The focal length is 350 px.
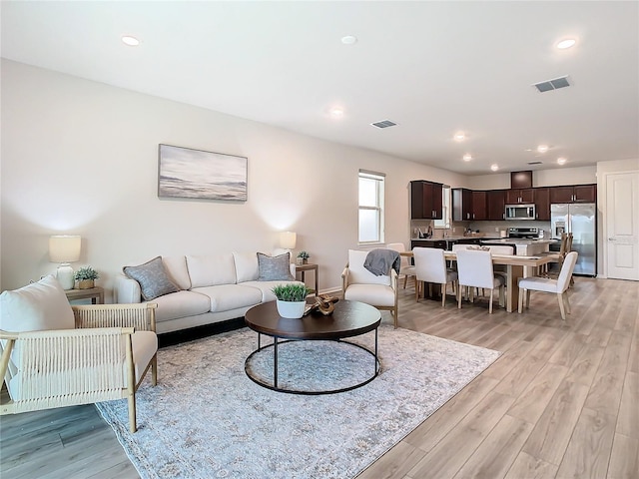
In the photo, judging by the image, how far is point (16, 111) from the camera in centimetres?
325

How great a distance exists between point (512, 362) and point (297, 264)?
3.21 m

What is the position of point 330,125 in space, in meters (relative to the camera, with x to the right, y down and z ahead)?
(0.17, -1.72, 5.19)

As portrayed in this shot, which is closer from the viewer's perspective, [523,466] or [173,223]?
[523,466]

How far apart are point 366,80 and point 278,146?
213cm

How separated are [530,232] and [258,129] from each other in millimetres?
7923

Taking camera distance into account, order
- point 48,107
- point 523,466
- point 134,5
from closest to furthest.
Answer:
point 523,466
point 134,5
point 48,107

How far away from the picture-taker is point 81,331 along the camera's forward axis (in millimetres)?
1938

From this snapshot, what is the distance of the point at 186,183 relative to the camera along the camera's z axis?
4.36 metres

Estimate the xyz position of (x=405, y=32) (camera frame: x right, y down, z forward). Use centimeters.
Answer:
(68, -163, 272)

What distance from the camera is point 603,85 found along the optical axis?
12.2ft

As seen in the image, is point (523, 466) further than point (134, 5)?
No

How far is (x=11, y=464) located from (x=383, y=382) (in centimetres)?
231

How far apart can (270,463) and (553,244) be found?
9.39 m

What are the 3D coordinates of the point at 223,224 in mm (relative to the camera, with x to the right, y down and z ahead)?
(-1327, -213, 4758)

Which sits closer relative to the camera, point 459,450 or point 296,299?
point 459,450

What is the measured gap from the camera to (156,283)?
3.58 metres

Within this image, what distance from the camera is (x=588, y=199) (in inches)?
324

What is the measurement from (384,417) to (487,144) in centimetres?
572

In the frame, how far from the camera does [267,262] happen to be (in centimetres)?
462

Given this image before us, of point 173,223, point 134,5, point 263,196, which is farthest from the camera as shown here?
point 263,196

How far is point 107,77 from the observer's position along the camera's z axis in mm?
3590

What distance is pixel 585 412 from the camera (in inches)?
90.3
